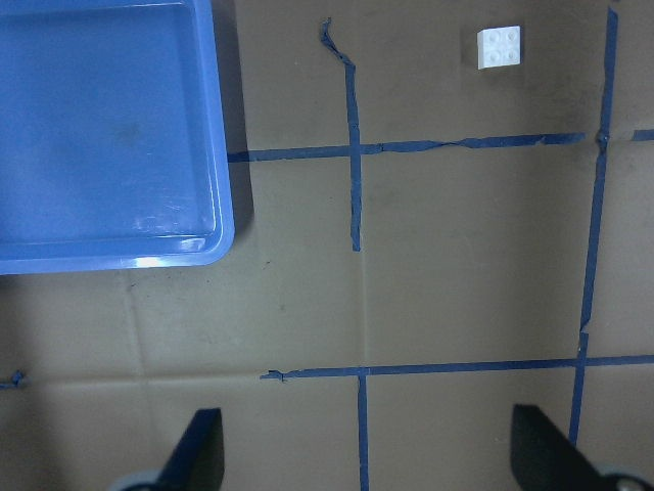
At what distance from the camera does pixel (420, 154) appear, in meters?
The camera is 0.458 meters from pixel (420, 154).
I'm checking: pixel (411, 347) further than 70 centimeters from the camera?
No.
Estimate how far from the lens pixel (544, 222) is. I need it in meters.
That's 0.474 meters.
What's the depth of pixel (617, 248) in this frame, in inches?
18.9 inches.
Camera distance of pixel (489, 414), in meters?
0.532 meters, roughly.
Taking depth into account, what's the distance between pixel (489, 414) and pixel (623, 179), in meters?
Looks like 0.287 meters.
